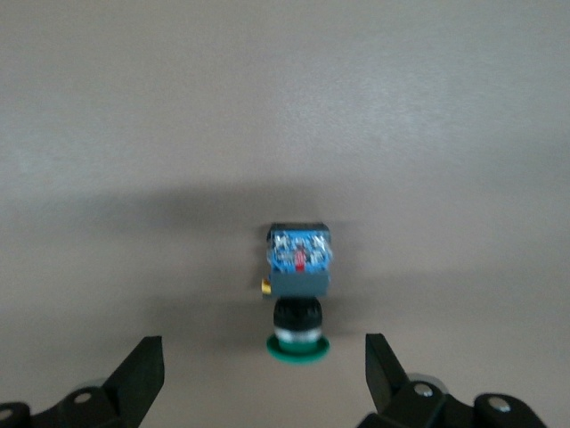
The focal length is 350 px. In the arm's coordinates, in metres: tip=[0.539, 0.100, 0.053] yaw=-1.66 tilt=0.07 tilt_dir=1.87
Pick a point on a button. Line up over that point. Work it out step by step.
Button: at (299, 286)
Spot straight below the gripper: (271, 313)
Gap right in the picture ≈ 0.017 m
Gap up in the picture ≈ 0.018 m
Picture right, in the arm's axes = (cos(yaw), sin(yaw)) = (cos(-1.66), sin(-1.66)) = (-0.089, -0.996)
Picture up, in the arm's axes = (-sin(yaw), cos(yaw)) = (0.996, -0.089)
Move = gap right × picture right + gap up × picture up = 0.017 × (-0.089, -0.996) + 0.018 × (0.996, -0.089) = (0.016, -0.019) m
New position = tip + move = (0.539, 0.100) + (0.016, -0.019) = (0.555, 0.081) m
Length of the move = √(0.016² + (-0.019)²) = 0.025 m
Lined up before the move (within 0.02 m)? 0.025 ≥ 0.02, so no
